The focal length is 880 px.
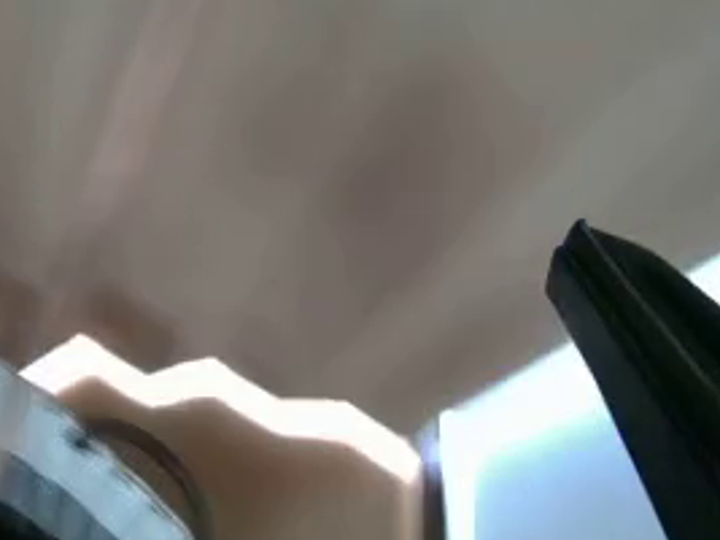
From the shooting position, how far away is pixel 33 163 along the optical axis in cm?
73.8

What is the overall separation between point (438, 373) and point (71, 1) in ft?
2.495

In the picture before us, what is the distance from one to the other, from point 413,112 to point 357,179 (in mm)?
104

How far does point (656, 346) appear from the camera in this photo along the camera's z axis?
0.565ft

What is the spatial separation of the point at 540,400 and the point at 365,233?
0.378 meters

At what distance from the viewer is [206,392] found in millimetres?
1189

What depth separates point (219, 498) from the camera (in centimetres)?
115.6

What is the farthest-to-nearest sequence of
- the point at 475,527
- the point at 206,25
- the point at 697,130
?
the point at 475,527, the point at 697,130, the point at 206,25

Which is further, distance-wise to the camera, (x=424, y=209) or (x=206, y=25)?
(x=424, y=209)

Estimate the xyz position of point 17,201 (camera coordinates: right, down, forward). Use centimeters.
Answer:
(-32.2, -6.6, 79.3)

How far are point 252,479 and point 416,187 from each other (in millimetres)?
574

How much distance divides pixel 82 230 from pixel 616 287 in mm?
729

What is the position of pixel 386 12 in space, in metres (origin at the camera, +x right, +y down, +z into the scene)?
(0.016, -0.171, 0.602)

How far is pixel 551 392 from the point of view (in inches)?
43.56

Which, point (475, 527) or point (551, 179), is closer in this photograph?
point (551, 179)

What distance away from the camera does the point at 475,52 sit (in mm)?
645

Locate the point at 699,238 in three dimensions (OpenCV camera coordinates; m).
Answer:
(0.311, -0.028, 0.900)

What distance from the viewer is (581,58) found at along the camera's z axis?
0.655m

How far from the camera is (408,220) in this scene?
0.851 m

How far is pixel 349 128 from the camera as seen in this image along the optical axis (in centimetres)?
71.8

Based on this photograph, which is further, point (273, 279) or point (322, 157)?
point (273, 279)

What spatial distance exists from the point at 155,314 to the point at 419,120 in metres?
0.442

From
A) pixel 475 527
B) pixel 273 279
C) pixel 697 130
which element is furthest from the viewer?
pixel 475 527
